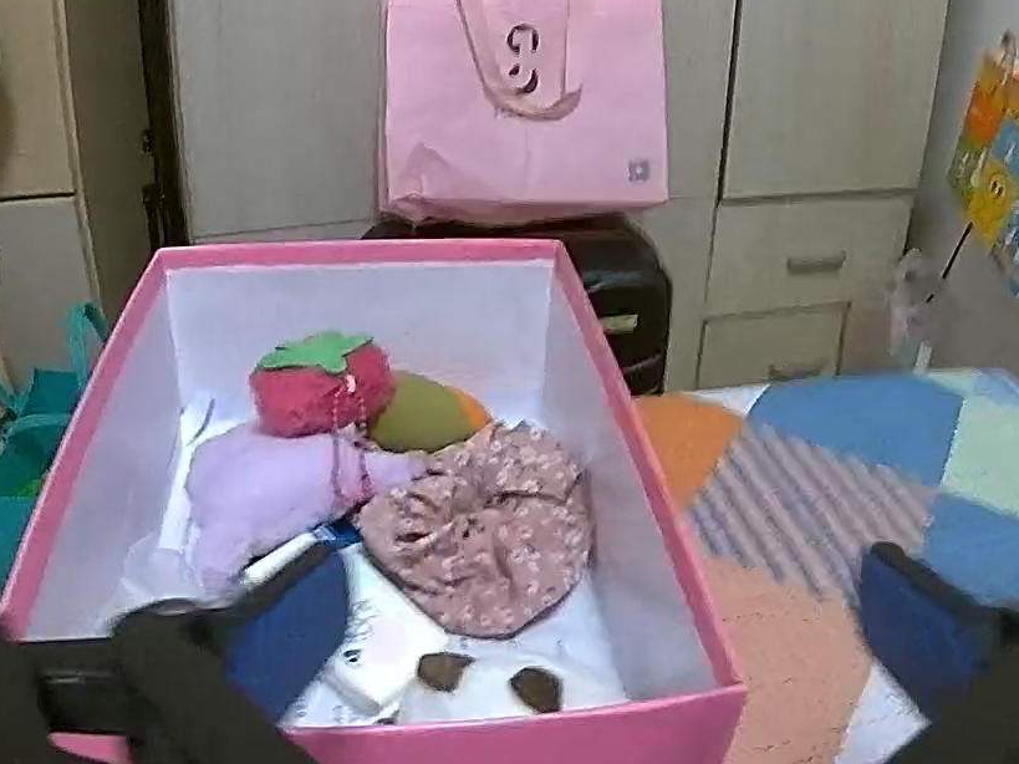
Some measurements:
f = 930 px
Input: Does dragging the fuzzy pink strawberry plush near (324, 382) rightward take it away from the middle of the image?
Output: no
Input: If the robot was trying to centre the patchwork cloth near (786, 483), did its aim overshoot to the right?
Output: no
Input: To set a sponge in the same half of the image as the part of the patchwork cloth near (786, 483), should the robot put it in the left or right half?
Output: right
